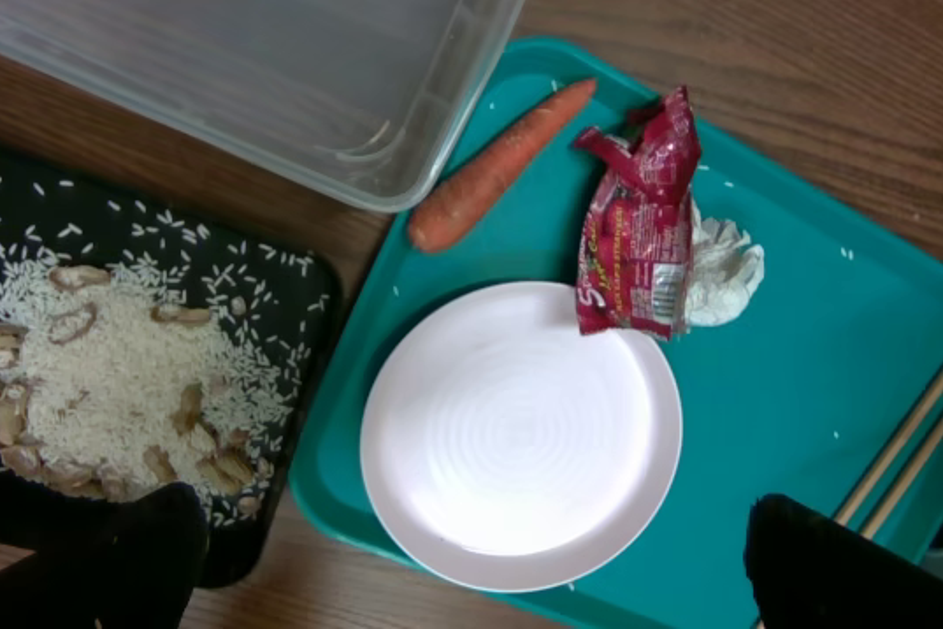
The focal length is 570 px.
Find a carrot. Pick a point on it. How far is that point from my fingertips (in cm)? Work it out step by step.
Where the fingertips would meet: at (470, 516), depth ≈ 9.5 cm
Carrot: at (462, 199), depth ≈ 29.2 cm
Ahead = object depth − fingertip depth = 29.2 − 9.5 = 19.7 cm
Right of the fingertips ≈ -0.6 cm
Down from the fingertips ≈ -9.3 cm
Distance = √(ahead² + right² + down²) = √(19.7² + (-0.6)² + (-9.3)²) = 21.8 cm
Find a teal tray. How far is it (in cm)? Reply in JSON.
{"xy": [805, 376], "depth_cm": 36.9}
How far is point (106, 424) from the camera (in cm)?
30.6
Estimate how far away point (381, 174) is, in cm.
30.5
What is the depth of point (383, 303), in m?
0.323
